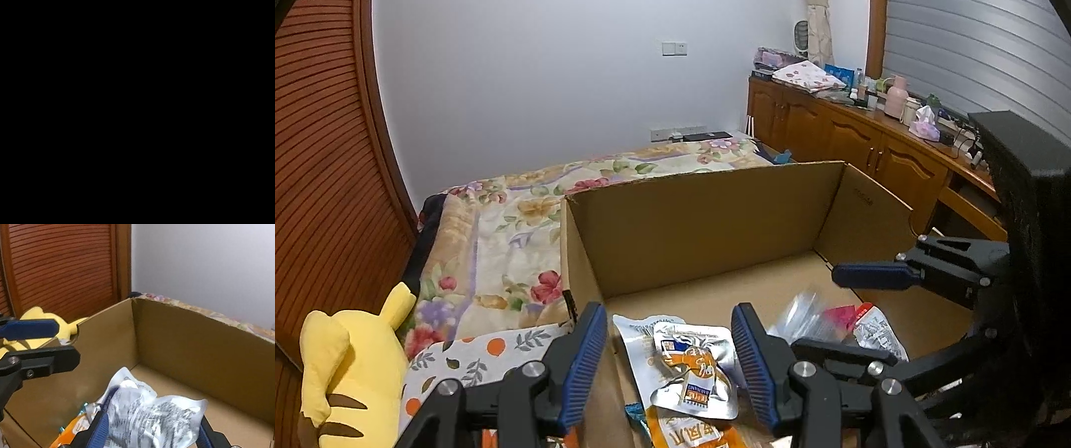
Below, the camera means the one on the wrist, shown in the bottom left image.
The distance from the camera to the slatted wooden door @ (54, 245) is 72.2cm.
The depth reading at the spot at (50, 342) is 17.8cm.
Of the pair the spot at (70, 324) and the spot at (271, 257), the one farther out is the spot at (271, 257).
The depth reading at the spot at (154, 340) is 28.3cm.
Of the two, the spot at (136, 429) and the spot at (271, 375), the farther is the spot at (271, 375).
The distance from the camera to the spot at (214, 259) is 161.6cm.
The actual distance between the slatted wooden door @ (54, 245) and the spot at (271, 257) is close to 179.2cm.
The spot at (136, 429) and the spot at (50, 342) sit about 13.4cm from each other.
